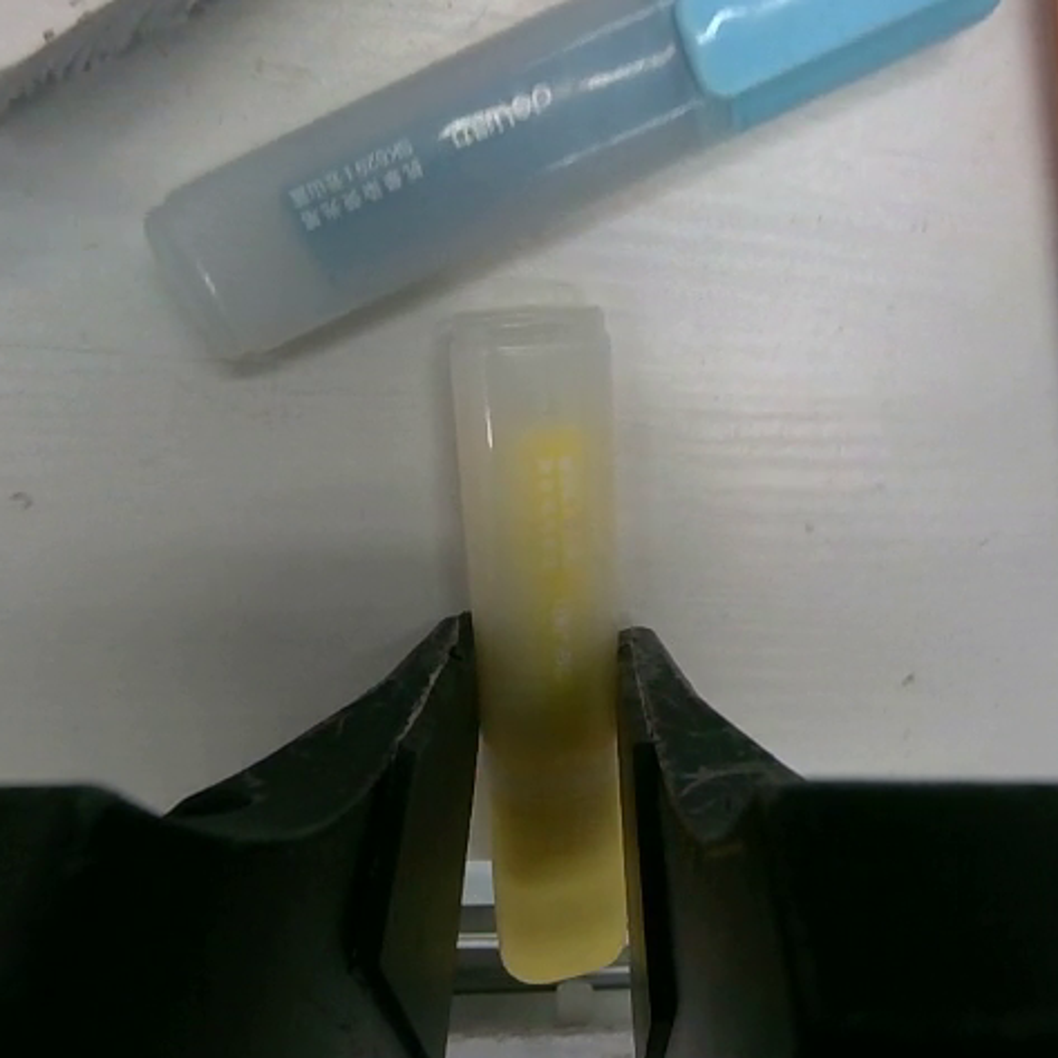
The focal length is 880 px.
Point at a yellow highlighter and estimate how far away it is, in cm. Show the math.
Position in the image: (542, 560)
Edges: (529, 309), (548, 982)
Apparent size = √((548 − 529)² + (982 − 309)²) = 673 px
True size ≈ 11.3 cm
Distance from the camera = focal length × true size ÷ apparent size = 880 × 11.3 ÷ 673 = 14.8 cm
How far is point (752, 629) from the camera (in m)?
0.15
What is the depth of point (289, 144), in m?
0.12
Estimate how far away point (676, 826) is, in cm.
6.7
